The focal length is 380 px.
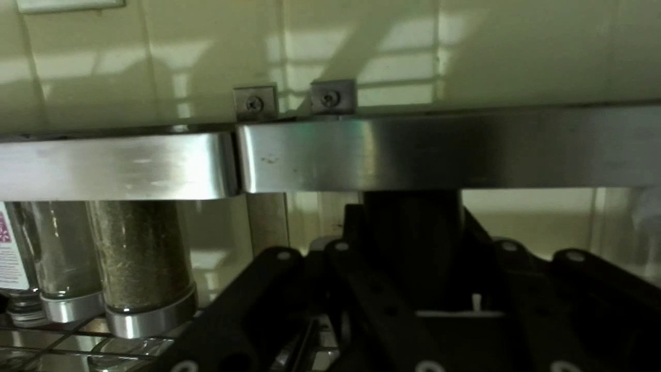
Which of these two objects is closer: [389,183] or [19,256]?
[389,183]

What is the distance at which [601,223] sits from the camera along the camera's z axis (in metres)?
0.216

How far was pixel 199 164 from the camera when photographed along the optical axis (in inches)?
5.67

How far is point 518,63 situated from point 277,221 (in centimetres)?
16.5

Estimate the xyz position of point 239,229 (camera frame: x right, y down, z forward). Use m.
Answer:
(-0.062, 0.028, 0.248)

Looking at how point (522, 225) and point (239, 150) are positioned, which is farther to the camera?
point (522, 225)

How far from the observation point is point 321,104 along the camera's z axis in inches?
8.17

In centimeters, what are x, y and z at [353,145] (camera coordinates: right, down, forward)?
(0.7, -1.5, 13.3)

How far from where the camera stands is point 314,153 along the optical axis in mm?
136

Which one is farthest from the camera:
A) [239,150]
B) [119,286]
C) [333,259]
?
[119,286]

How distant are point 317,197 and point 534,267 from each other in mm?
141

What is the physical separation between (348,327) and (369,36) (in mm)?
160

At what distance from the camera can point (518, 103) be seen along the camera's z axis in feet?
0.671

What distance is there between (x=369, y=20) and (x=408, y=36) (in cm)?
2.3

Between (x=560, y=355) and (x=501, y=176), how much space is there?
0.067 m

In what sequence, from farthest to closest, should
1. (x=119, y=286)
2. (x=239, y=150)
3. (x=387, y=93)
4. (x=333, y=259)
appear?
(x=387, y=93), (x=119, y=286), (x=239, y=150), (x=333, y=259)

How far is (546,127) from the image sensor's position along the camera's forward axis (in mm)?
122

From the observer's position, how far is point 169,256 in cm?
19.2

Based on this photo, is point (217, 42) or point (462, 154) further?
point (217, 42)

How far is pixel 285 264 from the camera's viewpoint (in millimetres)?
113

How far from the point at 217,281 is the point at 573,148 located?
222 mm

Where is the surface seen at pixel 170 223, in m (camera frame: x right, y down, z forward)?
(-0.082, 0.018, 0.191)

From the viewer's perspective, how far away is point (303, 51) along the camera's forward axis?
0.706 feet
